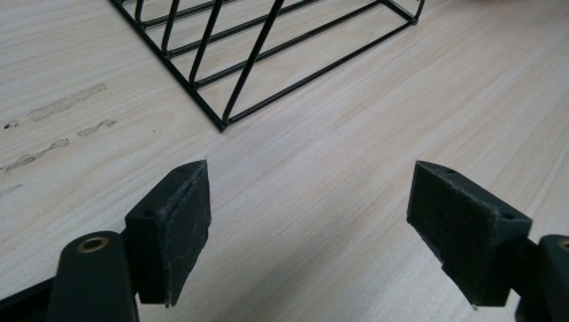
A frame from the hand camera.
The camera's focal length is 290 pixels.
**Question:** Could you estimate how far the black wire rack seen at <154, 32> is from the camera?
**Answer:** 19.3 cm

